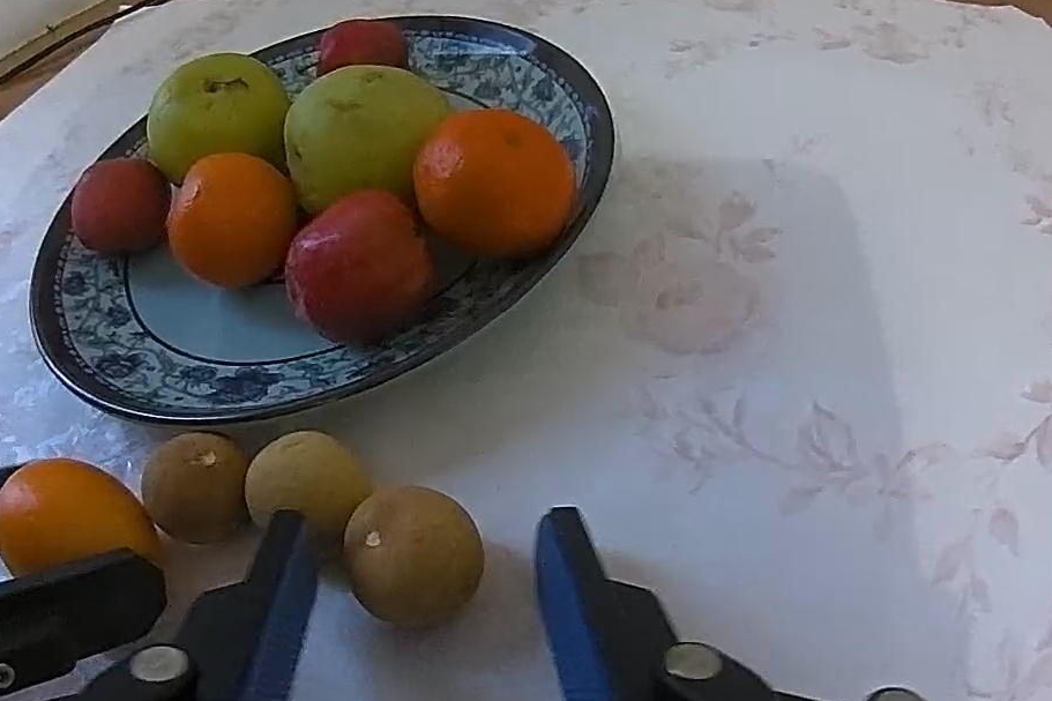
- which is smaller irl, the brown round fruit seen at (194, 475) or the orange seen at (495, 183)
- The brown round fruit.
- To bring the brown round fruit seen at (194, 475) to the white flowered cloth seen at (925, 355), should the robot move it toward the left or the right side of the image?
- Right.
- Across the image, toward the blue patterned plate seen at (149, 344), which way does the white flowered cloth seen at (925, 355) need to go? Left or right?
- Left.
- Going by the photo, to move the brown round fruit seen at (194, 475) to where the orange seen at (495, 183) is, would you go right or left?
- Right.
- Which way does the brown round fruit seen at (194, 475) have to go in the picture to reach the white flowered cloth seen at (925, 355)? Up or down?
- Up.
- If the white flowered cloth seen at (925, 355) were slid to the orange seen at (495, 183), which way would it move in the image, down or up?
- Up.
